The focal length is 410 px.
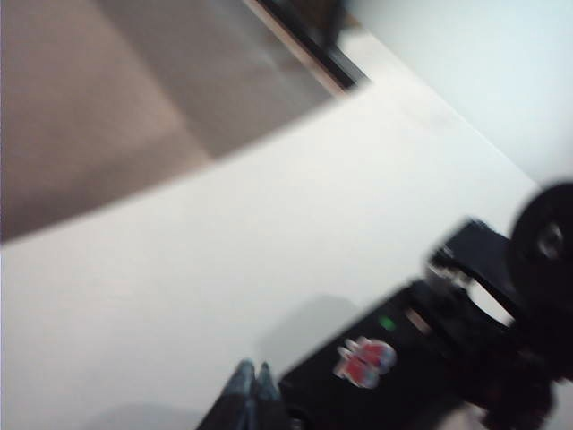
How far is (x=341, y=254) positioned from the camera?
0.395m

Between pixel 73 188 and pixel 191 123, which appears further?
pixel 191 123

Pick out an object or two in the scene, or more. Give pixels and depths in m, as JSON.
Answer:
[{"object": "brown floor", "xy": [107, 98], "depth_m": 1.349}]

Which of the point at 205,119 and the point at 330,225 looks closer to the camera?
the point at 330,225

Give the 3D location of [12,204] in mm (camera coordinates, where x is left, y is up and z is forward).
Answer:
(750, 30, 1085)

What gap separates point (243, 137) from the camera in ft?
4.558

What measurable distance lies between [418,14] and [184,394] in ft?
4.232

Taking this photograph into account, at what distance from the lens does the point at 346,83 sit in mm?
1637

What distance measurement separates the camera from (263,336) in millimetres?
335

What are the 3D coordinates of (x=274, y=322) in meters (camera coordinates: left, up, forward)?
(0.017, -0.090, 0.344)

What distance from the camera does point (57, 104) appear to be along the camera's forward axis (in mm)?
1292

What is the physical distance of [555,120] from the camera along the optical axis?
0.991m

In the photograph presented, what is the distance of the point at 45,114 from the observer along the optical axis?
1260 millimetres

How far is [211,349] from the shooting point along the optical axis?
0.321 meters

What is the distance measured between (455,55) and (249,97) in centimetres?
70.8

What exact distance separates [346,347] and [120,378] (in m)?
0.169

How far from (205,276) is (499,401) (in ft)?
0.771

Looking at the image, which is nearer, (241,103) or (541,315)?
(541,315)
